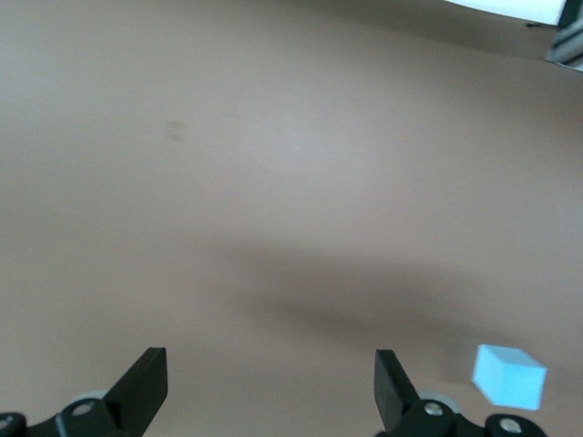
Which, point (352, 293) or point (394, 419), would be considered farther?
point (352, 293)

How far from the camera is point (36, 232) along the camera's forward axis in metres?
0.541

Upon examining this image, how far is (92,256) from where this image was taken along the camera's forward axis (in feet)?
1.776

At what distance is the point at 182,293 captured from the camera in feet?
1.774

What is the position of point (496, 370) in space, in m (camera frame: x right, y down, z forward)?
(0.281, 0.206, 0.485)

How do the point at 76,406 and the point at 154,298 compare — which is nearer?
the point at 76,406

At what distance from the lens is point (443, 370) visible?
53.4 centimetres

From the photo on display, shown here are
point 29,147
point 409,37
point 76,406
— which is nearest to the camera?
point 76,406

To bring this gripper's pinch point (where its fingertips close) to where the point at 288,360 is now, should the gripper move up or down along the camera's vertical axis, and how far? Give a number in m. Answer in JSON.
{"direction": "down", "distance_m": 0.152}

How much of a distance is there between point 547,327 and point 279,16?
596mm

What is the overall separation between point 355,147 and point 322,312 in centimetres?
24.9

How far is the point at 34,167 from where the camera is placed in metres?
0.531

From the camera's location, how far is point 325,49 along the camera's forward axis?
493 millimetres

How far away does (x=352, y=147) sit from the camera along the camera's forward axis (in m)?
0.505

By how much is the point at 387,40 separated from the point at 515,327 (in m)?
0.457

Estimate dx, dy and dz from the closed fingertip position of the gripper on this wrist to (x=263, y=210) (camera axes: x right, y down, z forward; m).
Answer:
(-0.035, -0.079, 0.357)

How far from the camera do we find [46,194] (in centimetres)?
53.4

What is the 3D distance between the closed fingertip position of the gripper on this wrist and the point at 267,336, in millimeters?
395

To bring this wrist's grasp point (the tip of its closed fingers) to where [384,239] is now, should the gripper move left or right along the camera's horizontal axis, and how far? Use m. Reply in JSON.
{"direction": "right", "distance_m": 0.143}

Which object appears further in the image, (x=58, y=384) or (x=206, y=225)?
(x=58, y=384)

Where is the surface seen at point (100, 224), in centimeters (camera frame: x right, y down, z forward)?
(-29.5, 0.3, 53.5)

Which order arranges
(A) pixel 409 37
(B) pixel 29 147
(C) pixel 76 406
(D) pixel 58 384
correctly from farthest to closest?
(D) pixel 58 384, (B) pixel 29 147, (A) pixel 409 37, (C) pixel 76 406

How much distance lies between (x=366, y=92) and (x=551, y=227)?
1.081 ft

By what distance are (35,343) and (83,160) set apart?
1.003 feet

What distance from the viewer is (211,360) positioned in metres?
0.550

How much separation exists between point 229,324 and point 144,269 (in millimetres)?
155

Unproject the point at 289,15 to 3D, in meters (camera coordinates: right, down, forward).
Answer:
(-0.007, -0.290, 0.490)
